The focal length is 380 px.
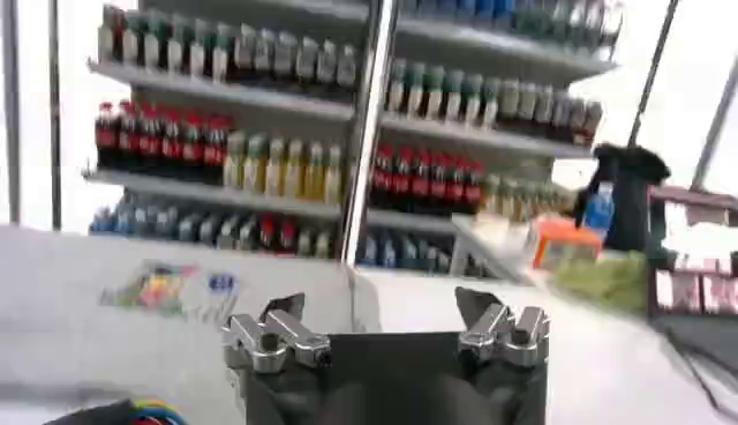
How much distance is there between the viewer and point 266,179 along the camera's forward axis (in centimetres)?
137.4

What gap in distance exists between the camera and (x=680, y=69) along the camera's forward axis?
2.00 metres

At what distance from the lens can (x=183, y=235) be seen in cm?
138.3

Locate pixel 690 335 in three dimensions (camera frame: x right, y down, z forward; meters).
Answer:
(0.493, 0.180, 0.588)

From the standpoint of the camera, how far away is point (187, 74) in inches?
51.00

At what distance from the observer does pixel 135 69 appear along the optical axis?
4.176 ft

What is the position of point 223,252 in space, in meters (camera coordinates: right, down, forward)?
(-0.230, 0.050, 0.581)

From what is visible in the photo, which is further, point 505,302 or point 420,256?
point 420,256

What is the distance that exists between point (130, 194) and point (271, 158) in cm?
60.2

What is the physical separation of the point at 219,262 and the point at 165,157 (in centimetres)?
95.4

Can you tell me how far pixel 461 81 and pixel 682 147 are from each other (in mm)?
1607

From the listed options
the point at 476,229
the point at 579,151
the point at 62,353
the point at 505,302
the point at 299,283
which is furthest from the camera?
the point at 579,151

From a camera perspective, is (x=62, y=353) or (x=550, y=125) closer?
(x=62, y=353)

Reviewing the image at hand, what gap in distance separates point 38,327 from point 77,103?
1.95 metres

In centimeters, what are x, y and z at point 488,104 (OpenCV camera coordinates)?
(42.7, -42.7, 141.7)

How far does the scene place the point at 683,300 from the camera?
2.219ft

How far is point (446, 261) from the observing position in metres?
1.50

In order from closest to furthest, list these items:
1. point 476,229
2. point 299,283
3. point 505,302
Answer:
1. point 299,283
2. point 505,302
3. point 476,229

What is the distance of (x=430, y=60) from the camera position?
149.9 centimetres

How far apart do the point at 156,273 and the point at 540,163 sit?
5.740 ft

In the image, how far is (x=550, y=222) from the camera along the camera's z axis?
895 millimetres

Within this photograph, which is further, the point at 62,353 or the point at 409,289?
the point at 409,289

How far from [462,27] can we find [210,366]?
1.38 meters
